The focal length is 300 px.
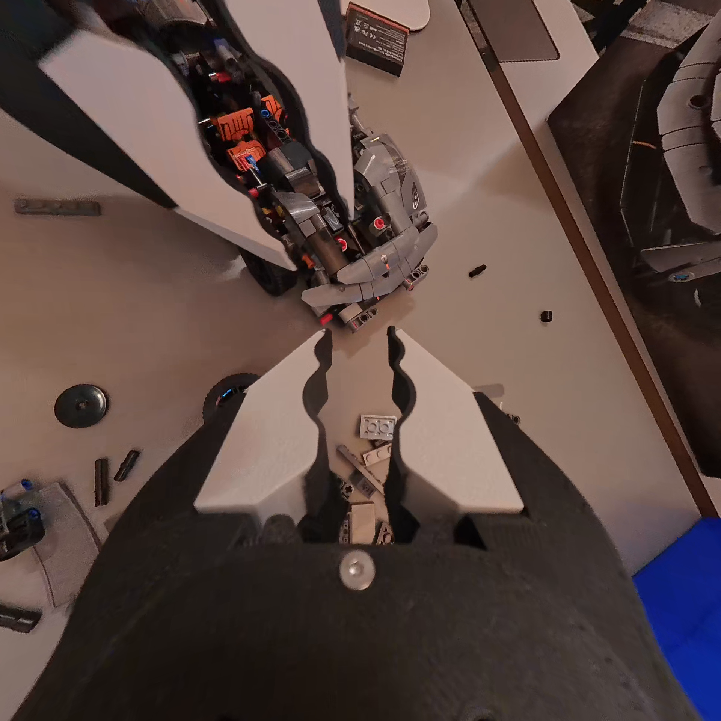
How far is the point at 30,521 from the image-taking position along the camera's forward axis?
14.1 centimetres

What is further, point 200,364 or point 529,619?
point 200,364

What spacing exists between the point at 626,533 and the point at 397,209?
0.310m

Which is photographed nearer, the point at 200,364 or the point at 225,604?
the point at 225,604

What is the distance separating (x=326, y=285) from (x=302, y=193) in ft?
0.176

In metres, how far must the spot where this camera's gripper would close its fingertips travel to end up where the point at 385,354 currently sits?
0.073

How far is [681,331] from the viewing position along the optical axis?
263 mm

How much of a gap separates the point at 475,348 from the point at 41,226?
0.974 feet

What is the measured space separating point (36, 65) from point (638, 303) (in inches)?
15.85

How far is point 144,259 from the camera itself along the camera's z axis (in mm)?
191

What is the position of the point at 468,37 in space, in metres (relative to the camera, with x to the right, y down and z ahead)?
(0.110, -0.329, 0.308)

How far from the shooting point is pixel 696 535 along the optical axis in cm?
25.3

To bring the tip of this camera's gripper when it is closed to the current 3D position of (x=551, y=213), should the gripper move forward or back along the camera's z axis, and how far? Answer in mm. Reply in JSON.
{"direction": "forward", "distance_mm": 141}

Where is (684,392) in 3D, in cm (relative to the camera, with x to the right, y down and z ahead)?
(29.4, 2.9, 27.4)

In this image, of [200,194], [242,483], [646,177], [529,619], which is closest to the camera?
[529,619]

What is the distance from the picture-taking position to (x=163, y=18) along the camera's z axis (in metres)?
0.160

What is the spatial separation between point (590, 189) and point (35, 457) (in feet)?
1.554

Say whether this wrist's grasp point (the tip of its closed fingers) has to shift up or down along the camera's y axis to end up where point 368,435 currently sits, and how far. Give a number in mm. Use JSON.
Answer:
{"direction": "down", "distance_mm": 65}

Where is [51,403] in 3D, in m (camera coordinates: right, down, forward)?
(-0.169, 0.024, 0.165)

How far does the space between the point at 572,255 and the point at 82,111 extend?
349 mm

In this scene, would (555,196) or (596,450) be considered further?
(555,196)

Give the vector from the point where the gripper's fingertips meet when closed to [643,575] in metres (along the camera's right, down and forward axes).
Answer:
(0.219, 0.182, 0.083)

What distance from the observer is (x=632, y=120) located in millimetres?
254

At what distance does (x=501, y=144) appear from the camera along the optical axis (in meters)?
0.293

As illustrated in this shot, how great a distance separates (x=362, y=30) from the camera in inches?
10.15

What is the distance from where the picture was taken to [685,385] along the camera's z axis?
272 mm

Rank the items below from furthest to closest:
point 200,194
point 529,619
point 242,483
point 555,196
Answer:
1. point 555,196
2. point 200,194
3. point 242,483
4. point 529,619
